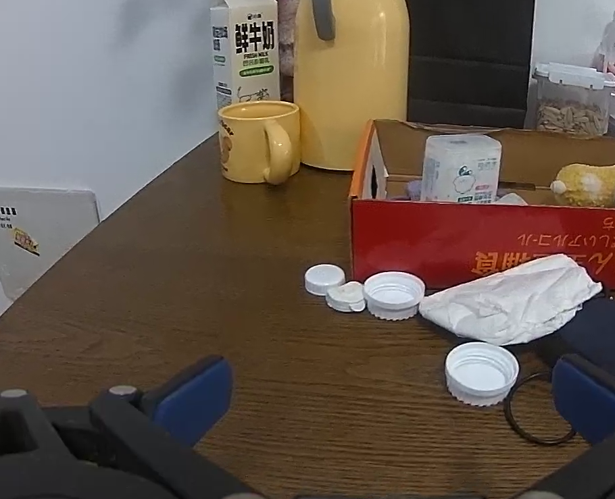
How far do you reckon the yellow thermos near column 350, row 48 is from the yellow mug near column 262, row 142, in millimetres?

around 143 mm

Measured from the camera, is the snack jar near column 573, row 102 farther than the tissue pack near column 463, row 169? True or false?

true

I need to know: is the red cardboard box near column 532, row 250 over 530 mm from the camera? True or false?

false

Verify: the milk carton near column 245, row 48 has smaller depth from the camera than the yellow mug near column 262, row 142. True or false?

false

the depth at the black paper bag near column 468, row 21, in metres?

around 0.610 m

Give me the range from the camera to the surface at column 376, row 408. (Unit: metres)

around 0.265 m

